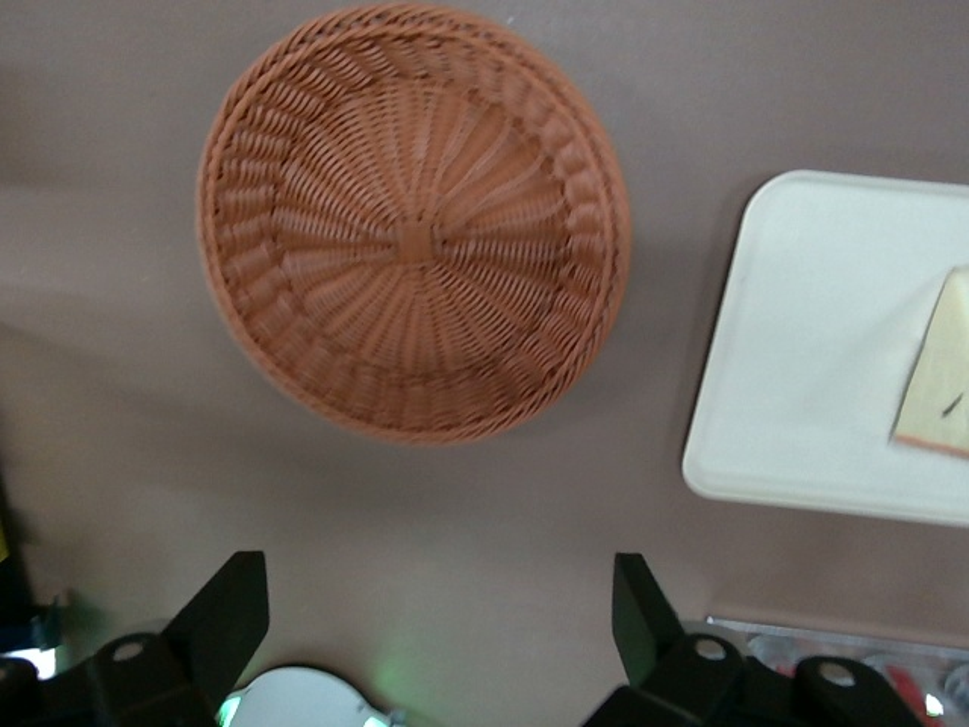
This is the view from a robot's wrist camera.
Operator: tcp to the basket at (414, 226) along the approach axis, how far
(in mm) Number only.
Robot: 287
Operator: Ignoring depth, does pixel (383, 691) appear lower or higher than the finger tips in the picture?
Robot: lower
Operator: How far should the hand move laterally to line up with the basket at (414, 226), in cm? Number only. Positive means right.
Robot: -4.0
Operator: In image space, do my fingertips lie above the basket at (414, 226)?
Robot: no
